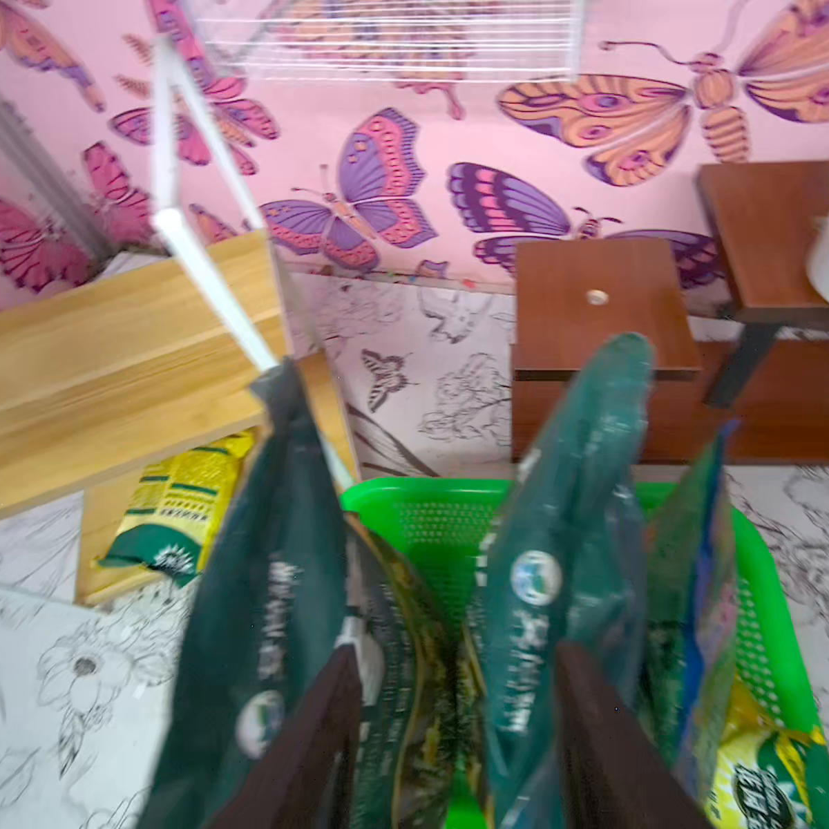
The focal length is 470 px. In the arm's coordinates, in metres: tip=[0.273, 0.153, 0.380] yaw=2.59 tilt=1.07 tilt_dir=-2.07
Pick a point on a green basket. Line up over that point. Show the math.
Green basket: pixel (425, 503)
Going straight down, the gripper lands at: (484, 708)
Offset right in the picture ≈ -0.063 m
Offset up in the picture ≈ 0.168 m
Picture right, in the arm's axes = (cos(yaw), sin(yaw)) = (cos(2.59), sin(2.59)) = (-0.852, 0.524)
Picture up, in the arm's axes = (-sin(yaw), cos(yaw)) = (-0.524, -0.852)
Move = offset right × picture right + offset up × picture up = -0.063 × (-0.852, 0.524) + 0.168 × (-0.524, -0.852) = (-0.034, -0.176) m
Target = tip + move = (0.273, 0.153) + (-0.034, -0.176) = (0.239, -0.023) m
Distance to move = √((-0.034)² + (-0.176)²) = 0.179 m
Lined up to begin with (within 0.02 m)? 0.179 ≥ 0.02, so no
